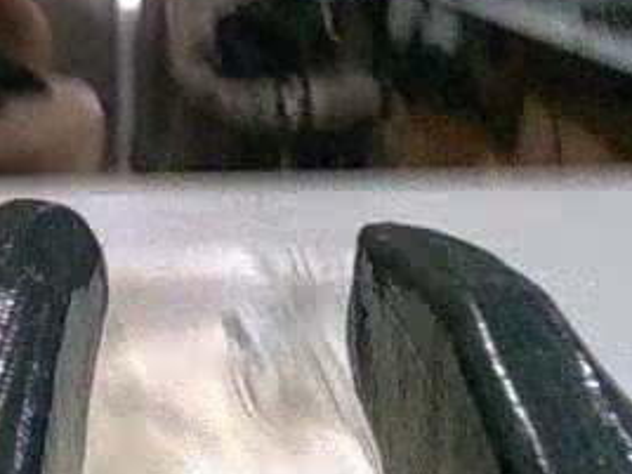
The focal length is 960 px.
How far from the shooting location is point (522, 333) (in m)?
0.077

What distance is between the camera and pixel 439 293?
8.4 cm

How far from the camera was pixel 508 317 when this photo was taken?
0.259 ft

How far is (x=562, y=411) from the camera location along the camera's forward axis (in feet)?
0.231

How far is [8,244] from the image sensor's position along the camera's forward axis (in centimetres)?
8.3

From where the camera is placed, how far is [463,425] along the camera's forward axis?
7.5cm

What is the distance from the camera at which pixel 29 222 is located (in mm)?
88

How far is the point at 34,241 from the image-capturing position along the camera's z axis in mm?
84
